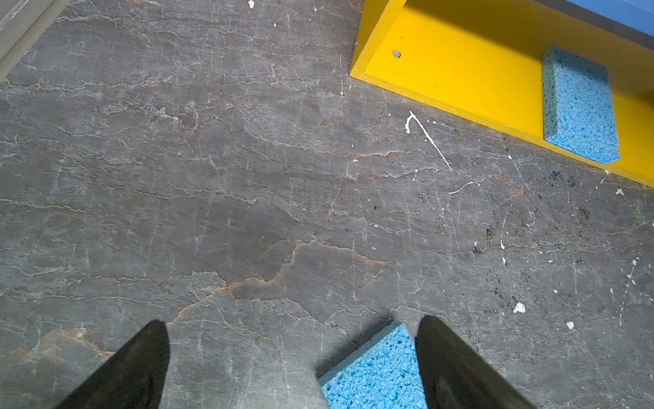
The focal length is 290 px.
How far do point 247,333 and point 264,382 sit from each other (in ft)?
0.11

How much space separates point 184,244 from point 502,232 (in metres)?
0.29

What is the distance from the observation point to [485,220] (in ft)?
1.00

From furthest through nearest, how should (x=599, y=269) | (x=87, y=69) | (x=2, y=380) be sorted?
(x=599, y=269), (x=87, y=69), (x=2, y=380)

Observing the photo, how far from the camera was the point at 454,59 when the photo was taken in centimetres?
32.9

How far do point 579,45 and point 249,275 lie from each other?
48.1 cm

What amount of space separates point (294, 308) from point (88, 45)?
0.28m

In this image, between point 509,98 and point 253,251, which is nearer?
point 253,251

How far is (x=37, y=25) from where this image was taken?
222 mm

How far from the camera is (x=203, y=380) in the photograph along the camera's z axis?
207 millimetres

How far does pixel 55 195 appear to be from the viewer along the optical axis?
19.9 cm

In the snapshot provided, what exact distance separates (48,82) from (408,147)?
33.0 centimetres

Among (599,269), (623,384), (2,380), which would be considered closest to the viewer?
(2,380)

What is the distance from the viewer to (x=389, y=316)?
257 millimetres

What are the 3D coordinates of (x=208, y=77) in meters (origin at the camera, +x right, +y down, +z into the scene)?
(-0.113, -0.113, 0.255)

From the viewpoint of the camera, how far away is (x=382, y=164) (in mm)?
287

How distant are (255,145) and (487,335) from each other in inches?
9.89

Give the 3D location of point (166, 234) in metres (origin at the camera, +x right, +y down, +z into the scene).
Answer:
(-0.126, 0.022, 0.217)

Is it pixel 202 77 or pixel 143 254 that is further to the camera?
pixel 202 77

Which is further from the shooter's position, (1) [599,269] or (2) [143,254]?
(1) [599,269]

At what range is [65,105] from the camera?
0.21 m

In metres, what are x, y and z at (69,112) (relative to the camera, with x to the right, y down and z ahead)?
(-0.214, -0.071, 0.213)

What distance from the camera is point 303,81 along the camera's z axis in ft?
0.93
